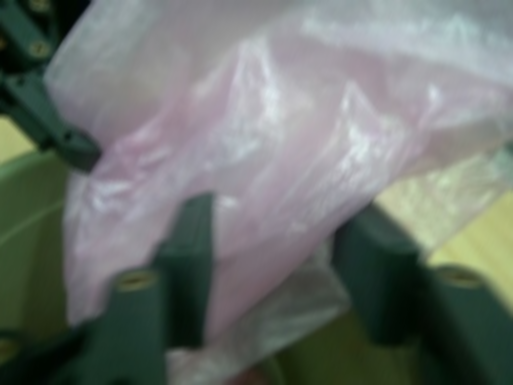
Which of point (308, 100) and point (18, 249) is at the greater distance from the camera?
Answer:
Point (18, 249)
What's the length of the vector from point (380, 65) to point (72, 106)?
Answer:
3.7 inches
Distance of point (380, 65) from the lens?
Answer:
4.0 inches
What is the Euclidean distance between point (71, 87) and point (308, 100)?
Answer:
2.9 inches
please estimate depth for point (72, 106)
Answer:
4.3 inches
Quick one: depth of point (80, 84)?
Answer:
4.3 inches
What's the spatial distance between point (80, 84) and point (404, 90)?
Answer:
3.9 inches
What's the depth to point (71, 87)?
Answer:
4.2 inches
